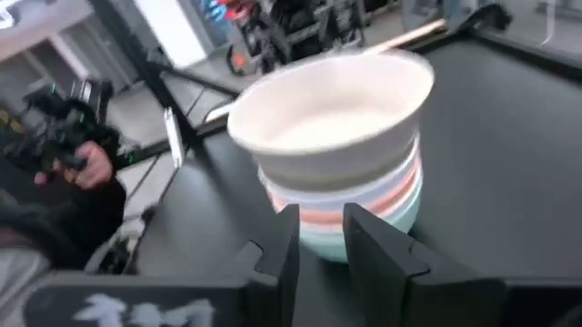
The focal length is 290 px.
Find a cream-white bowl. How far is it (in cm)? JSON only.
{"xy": [324, 118], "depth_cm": 32.0}
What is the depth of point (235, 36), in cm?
225.4
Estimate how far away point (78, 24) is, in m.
4.161
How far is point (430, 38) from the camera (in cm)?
65.9
